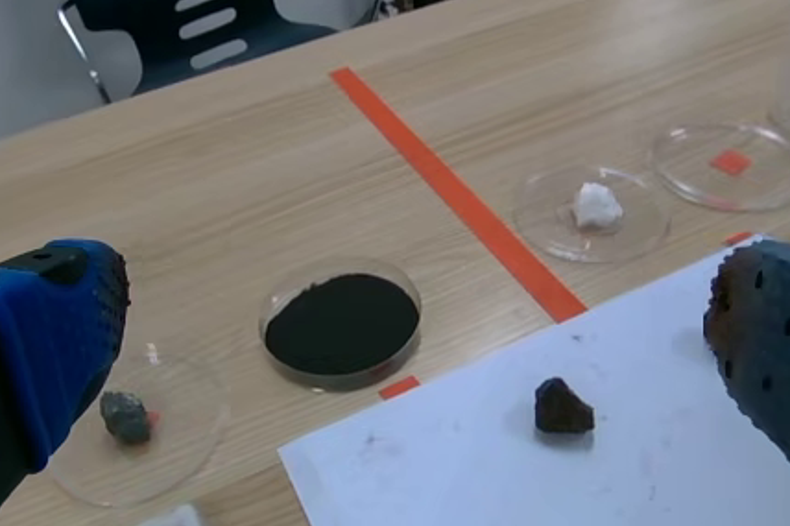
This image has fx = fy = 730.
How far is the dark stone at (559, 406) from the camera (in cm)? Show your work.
Real span ≈ 2.3 cm
Edge pixels: (536, 406), (589, 406)
Span in pixels = 589 − 536 = 53 px
Distance = focal length × real span ÷ span in pixels = 730 × 2.3 ÷ 53 = 31.7 cm
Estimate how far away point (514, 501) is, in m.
0.309
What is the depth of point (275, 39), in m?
1.292
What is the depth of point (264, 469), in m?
0.335
